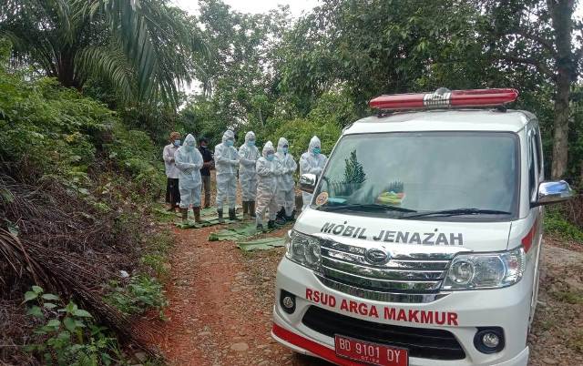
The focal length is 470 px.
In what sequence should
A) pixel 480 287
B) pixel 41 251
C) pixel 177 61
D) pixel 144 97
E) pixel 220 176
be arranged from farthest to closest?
pixel 220 176 > pixel 177 61 > pixel 144 97 > pixel 41 251 > pixel 480 287

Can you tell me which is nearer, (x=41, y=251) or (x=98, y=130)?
(x=41, y=251)

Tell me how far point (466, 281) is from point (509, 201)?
2.57 feet

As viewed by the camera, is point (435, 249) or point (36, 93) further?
point (36, 93)

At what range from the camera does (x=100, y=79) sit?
1078 centimetres

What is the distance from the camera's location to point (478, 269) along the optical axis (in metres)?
2.84

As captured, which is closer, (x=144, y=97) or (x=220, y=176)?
(x=144, y=97)

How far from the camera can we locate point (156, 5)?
6.70 meters

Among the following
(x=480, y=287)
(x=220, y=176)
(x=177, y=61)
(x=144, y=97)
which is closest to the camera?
(x=480, y=287)

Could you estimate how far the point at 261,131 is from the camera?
2003 cm

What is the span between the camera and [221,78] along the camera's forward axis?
2188 cm

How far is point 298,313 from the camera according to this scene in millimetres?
3363

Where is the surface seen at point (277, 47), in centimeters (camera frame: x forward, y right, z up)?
(2247, -68, 650)

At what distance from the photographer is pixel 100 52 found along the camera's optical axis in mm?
10109

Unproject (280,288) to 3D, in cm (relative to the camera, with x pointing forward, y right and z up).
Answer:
(350, -9, -79)

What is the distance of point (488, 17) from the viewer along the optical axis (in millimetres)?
8586

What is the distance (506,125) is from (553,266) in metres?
3.61

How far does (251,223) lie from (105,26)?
18.0 feet

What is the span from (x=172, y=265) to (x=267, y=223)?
3070 mm

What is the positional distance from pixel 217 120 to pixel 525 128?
61.3 feet

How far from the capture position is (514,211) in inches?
126

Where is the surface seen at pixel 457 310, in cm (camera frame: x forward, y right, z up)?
(277, 99, -75)

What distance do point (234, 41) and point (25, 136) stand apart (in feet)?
63.5
